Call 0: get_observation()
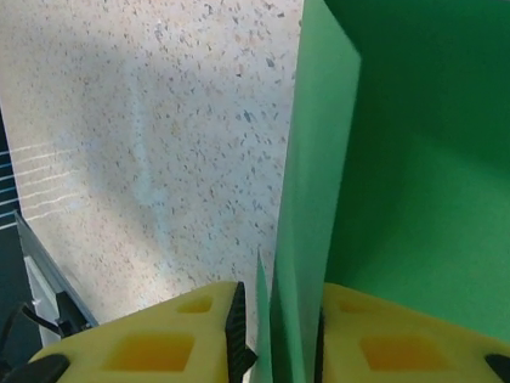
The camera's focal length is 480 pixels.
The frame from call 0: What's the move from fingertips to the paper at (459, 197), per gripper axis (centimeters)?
right 4.6; up 0.6; forward 2.9

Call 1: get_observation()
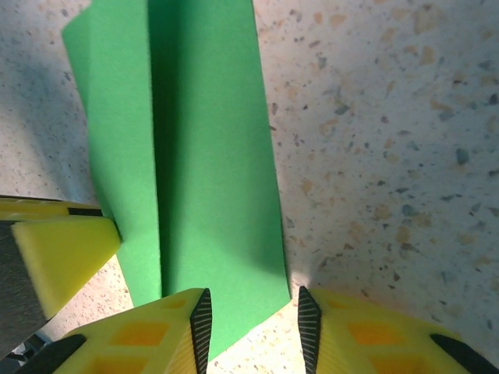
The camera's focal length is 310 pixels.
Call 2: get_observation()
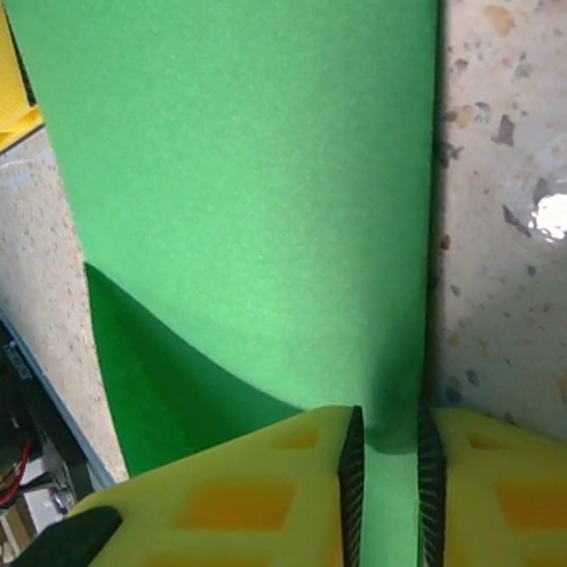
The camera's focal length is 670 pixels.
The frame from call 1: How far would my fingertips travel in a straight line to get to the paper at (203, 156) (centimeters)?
5.0

